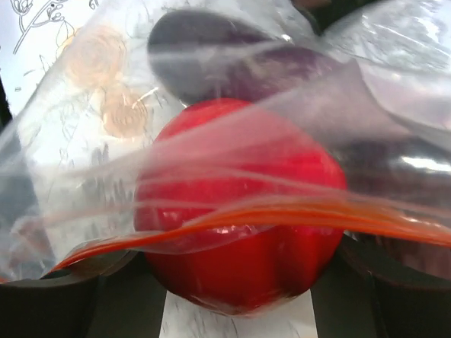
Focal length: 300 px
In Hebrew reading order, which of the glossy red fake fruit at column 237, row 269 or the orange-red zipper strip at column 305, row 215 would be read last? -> the glossy red fake fruit
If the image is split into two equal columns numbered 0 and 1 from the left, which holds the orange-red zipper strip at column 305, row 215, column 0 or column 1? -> column 1
